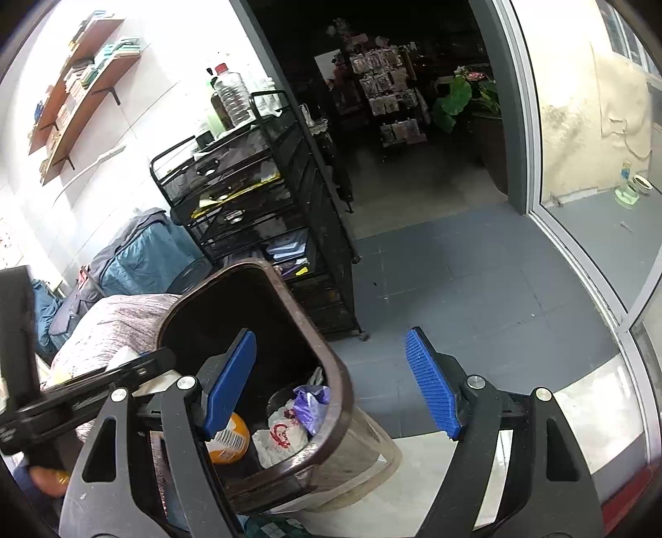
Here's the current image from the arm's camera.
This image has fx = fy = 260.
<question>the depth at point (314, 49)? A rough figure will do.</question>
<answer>around 217 centimetres</answer>
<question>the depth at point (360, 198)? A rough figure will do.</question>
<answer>around 190 centimetres</answer>
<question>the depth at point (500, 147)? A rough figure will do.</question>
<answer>around 121 centimetres</answer>
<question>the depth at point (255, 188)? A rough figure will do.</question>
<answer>around 57 centimetres</answer>
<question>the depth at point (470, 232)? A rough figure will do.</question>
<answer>around 117 centimetres</answer>
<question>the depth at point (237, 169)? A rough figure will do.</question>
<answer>around 54 centimetres</answer>
